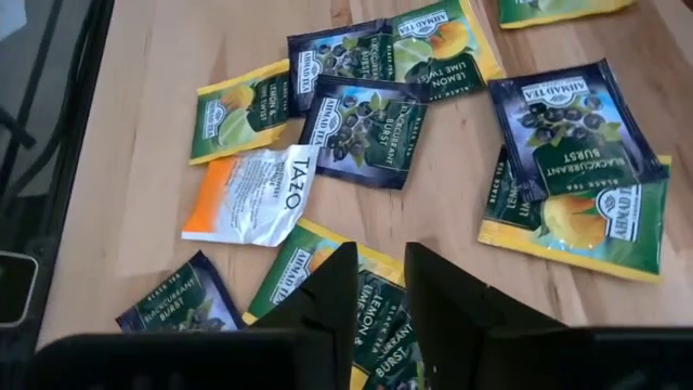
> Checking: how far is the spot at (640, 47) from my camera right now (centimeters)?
about 19.6cm
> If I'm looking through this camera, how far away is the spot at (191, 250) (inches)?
about 8.6in
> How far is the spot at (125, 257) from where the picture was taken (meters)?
about 0.230m
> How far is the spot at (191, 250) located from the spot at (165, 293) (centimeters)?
about 2.8cm
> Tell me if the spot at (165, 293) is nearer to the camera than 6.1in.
nope
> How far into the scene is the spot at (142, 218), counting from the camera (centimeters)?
about 23.8cm
